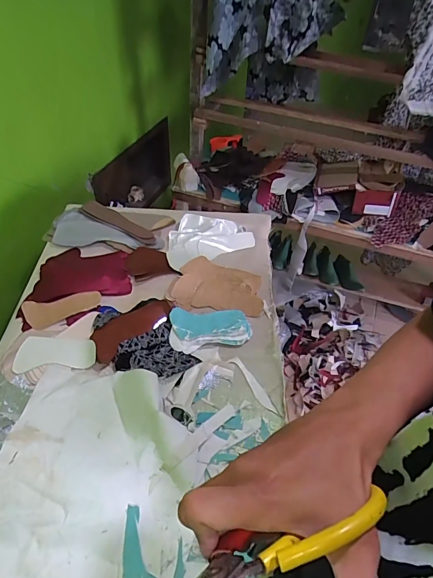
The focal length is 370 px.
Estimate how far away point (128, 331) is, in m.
0.815
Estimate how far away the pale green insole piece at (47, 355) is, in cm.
75.9
